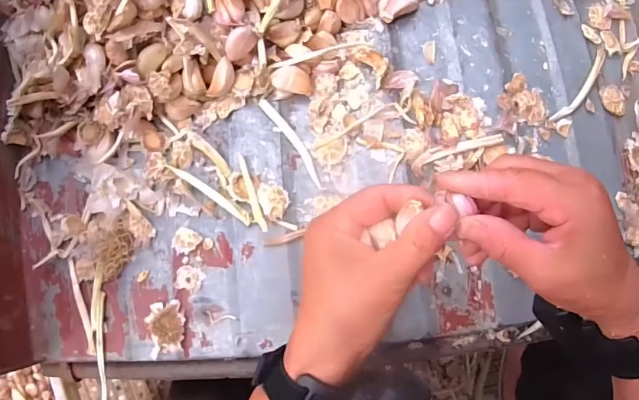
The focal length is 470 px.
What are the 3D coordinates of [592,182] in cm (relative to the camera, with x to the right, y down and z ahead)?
(13.5, -1.0, 20.5)

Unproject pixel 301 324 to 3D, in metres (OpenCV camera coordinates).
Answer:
(-0.010, 0.068, 0.251)

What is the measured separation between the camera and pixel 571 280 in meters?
0.209

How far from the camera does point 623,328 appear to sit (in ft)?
0.706

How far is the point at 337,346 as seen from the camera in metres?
0.238

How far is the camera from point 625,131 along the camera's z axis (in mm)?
354

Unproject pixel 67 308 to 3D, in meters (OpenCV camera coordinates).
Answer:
(-0.212, 0.087, 0.345)

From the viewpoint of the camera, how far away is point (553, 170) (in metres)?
0.221

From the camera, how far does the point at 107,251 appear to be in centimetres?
33.3

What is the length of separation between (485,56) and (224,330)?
30.5 cm

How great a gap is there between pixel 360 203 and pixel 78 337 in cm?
26.2

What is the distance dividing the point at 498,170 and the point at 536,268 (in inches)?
2.12

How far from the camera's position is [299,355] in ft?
0.812

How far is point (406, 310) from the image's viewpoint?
13.03 inches

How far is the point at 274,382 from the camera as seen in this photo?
0.248 meters
